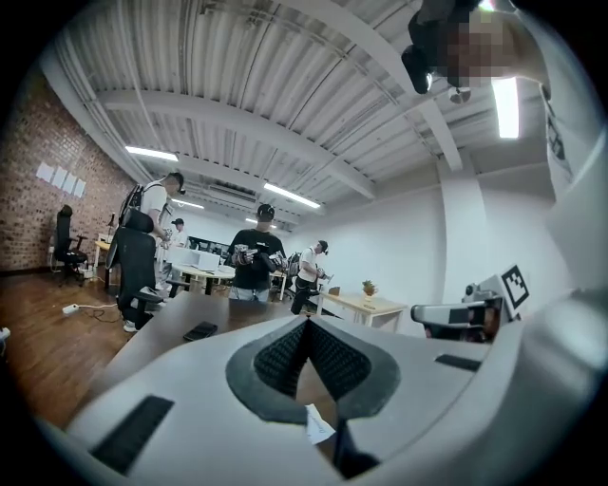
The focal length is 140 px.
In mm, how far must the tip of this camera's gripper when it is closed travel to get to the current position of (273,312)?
941

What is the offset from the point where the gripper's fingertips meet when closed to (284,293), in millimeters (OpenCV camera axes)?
(-649, 1497, 4149)

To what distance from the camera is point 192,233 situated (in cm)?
446.2

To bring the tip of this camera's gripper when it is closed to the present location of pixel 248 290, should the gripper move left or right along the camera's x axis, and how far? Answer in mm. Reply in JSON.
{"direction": "left", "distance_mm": 498}

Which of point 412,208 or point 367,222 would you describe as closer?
point 412,208

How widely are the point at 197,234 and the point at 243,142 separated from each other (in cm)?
403.2

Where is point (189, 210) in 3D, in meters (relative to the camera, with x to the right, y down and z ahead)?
(-4.220, -1.224, 4.330)

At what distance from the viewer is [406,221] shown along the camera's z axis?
2082 mm

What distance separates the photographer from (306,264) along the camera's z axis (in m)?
2.263

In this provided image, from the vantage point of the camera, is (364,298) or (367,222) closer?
(364,298)

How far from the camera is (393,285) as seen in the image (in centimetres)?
208.8

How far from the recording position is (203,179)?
132.45 inches

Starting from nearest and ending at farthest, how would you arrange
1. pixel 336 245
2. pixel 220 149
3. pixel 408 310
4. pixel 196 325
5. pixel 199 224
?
pixel 196 325 → pixel 408 310 → pixel 220 149 → pixel 336 245 → pixel 199 224

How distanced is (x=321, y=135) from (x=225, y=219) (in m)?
4.471

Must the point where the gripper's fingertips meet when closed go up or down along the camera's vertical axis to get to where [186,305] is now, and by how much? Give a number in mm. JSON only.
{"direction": "down", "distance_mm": 291}

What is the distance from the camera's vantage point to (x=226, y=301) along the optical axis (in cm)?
89.6

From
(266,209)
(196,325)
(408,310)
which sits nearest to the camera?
(196,325)

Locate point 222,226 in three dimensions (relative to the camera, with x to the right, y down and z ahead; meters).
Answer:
(-3.038, -0.640, 4.837)

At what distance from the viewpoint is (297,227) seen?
5246 millimetres

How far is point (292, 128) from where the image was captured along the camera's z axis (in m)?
1.764

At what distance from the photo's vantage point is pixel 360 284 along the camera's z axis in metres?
2.659

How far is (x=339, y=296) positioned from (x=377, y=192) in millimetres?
2130

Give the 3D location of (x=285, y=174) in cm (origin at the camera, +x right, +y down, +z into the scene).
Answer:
(-43.7, -153.8, 296.2)

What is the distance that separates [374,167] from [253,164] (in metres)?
2.417

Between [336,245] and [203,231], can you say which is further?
[203,231]

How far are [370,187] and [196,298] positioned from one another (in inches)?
120.68

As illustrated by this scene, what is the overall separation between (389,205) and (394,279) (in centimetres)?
133.1
